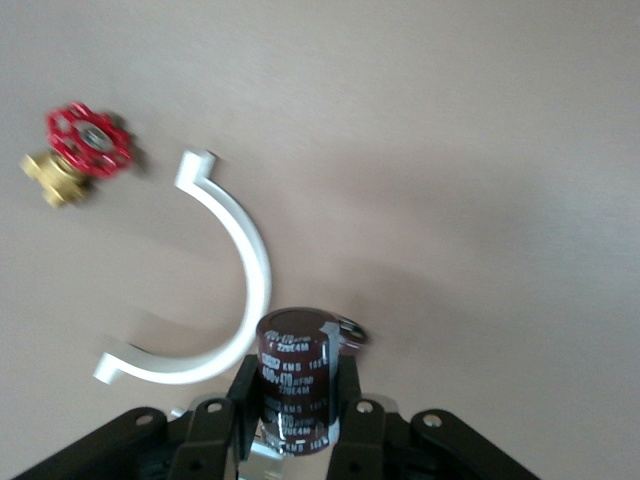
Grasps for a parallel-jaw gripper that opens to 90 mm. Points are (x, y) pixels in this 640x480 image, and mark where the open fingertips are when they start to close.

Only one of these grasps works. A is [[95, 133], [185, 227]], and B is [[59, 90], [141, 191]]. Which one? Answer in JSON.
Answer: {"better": "B", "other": "finger_hits_object"}

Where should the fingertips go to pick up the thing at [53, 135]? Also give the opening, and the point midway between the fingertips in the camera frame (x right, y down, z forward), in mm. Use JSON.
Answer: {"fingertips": [[58, 90], [137, 194]], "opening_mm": 83, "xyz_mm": [-151, -68, 259]}

